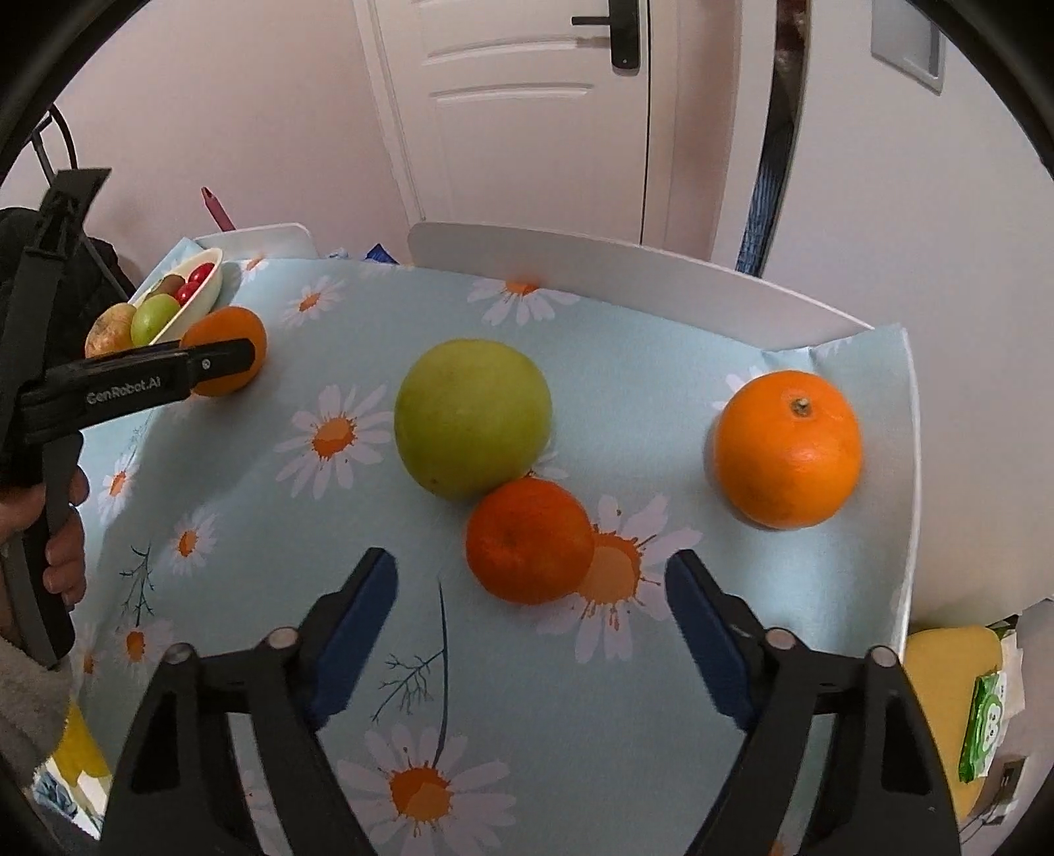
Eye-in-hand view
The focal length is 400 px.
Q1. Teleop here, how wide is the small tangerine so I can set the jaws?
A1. 37 millimetres

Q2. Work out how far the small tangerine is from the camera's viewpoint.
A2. 108 millimetres

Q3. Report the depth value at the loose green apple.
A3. 115 millimetres

